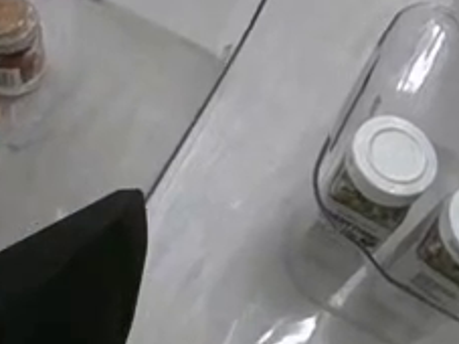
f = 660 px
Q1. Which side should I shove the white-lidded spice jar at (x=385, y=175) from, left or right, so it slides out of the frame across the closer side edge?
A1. Left

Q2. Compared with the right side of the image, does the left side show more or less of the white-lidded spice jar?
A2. Less

